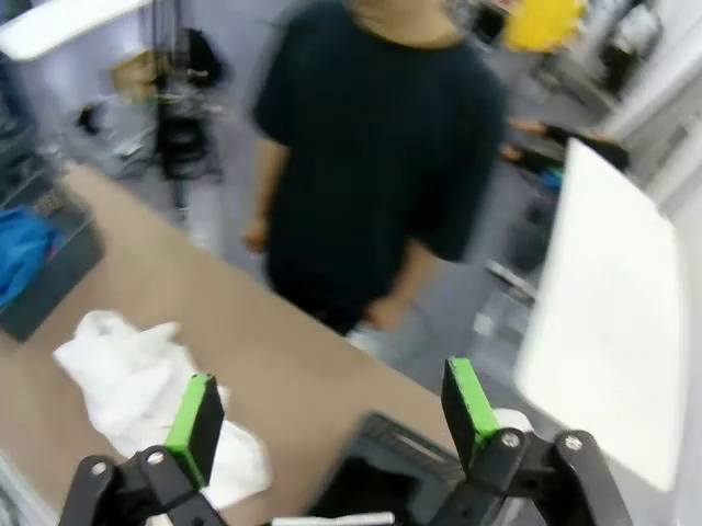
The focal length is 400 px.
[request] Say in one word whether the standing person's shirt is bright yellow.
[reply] No
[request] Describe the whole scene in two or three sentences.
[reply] A gripper with two black fingers trimmed in bright green hovers over a brown tabletop holding a white cloth and dark containers, one with something blue inside. A person in a dark T-shirt stands on the far side of the table. The blurry background is a cluttered room with a grey floor, equipment and white surfaces.
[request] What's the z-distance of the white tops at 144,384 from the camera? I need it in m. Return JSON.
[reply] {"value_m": 0.55}
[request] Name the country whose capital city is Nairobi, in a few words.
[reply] Kenya
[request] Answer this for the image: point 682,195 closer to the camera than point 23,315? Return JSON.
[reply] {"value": false}
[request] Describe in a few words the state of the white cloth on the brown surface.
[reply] Crumpled and unfolded
